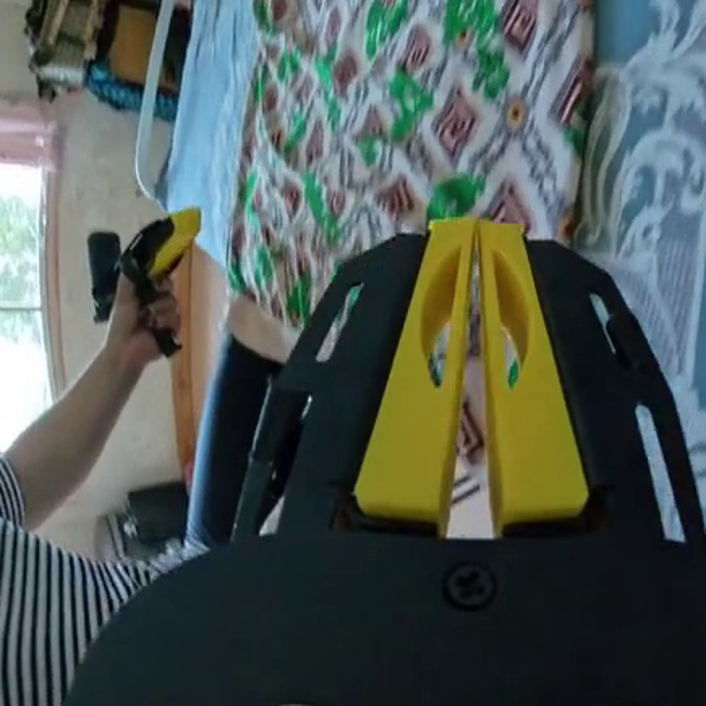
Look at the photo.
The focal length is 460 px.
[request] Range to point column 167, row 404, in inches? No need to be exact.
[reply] 178 in
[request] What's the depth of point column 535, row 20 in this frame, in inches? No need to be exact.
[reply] 11 in
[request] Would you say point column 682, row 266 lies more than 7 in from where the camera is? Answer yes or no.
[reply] yes
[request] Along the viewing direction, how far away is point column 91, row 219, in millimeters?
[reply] 3819 mm
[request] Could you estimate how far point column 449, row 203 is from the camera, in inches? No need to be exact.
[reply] 15 in
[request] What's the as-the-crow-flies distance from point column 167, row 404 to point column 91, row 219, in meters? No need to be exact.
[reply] 1.86 m
